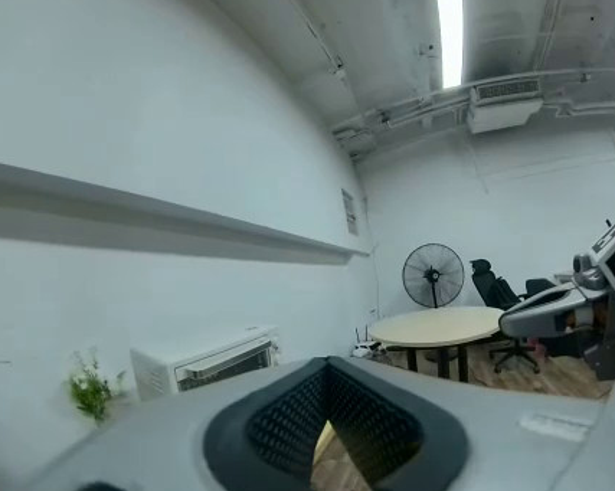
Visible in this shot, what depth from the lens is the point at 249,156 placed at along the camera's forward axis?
46.41 inches

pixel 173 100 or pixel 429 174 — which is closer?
pixel 173 100

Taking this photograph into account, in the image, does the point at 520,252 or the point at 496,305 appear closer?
the point at 496,305

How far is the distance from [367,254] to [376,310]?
2.602 ft

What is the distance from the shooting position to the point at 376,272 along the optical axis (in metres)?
2.973

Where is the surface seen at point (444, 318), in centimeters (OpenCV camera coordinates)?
(101.7, 54.5, 139.4)

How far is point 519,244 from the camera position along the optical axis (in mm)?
2043

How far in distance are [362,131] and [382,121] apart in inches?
16.01

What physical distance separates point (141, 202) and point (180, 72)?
675mm

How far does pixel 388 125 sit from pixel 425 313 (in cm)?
230.9

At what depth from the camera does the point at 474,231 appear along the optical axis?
235.8cm

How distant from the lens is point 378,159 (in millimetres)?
3124

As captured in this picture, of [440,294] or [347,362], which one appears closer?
[347,362]

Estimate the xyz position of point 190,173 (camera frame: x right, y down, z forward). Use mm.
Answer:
(-484, -301, 830)

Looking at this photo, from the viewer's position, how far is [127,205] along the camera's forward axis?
2.220 feet

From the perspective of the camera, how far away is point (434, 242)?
103.10 inches

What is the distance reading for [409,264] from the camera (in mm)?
2536

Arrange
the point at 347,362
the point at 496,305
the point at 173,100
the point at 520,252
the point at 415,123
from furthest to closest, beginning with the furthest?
the point at 415,123, the point at 520,252, the point at 496,305, the point at 173,100, the point at 347,362

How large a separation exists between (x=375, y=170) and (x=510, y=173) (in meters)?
1.929

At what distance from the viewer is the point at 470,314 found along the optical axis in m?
1.327

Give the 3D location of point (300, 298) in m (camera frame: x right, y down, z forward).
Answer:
(-0.056, 0.404, 1.613)

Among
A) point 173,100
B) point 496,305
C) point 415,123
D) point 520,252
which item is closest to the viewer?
point 173,100

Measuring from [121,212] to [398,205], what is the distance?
3024mm
